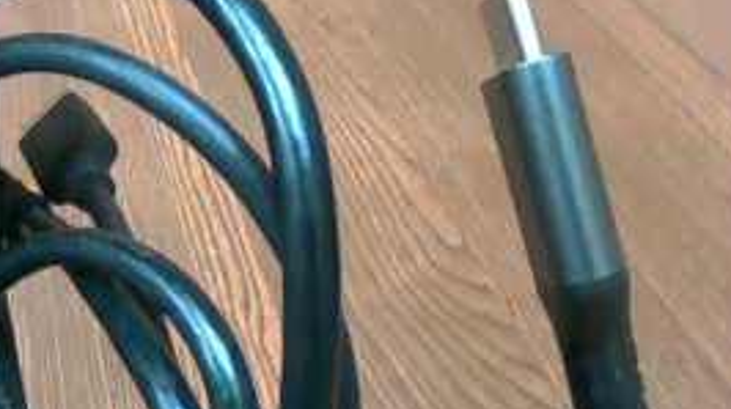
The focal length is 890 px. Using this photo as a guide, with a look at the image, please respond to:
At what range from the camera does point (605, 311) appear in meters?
0.088

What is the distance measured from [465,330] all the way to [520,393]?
0.160ft

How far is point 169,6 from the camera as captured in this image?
2.454 feet

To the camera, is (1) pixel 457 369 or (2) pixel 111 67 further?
(1) pixel 457 369

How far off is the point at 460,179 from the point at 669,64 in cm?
22.5

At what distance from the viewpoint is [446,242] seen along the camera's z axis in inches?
21.44

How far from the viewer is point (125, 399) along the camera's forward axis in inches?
17.31

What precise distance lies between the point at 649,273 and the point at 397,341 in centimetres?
16.0

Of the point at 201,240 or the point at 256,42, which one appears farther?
the point at 201,240

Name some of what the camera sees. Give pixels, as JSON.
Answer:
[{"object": "cables", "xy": [306, 223]}]

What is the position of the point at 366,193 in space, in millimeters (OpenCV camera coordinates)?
(-1, -6, 575)

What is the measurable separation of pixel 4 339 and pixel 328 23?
2.109ft

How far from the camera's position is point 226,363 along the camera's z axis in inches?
3.85

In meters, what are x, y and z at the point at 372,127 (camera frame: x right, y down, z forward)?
(0.003, -0.052, 0.631)

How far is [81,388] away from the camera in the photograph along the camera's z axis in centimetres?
44.2

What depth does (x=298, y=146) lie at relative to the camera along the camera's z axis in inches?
3.55

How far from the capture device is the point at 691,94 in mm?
680

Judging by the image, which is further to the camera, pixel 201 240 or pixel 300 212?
pixel 201 240
